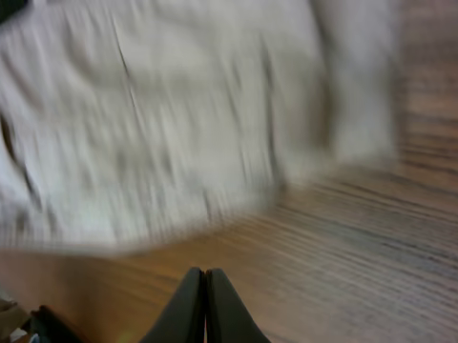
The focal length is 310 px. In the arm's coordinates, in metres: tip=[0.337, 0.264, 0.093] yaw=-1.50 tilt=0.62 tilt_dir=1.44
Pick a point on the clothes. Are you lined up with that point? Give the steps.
Clothes: pixel (149, 124)
Going straight down, the gripper lands at: (311, 184)
Gap right in the picture ≈ -0.127 m
Gap up in the picture ≈ 0.022 m
Picture right, in the arm's axes = (cos(yaw), sin(yaw)) = (cos(-1.50), sin(-1.50)) = (0.071, -0.997)
Picture up, in the arm's axes = (-sin(yaw), cos(yaw)) = (0.997, 0.071)
Move = gap right × picture right + gap up × picture up = -0.127 × (0.071, -0.997) + 0.022 × (0.997, 0.071) = (0.013, 0.128) m
New position = tip + move = (0.337, 0.264) + (0.013, 0.128) = (0.350, 0.392) m
Distance to move = √(0.013² + 0.128²) = 0.129 m
Lined up (within 0.02 m)? 0.129 ≥ 0.02, so no
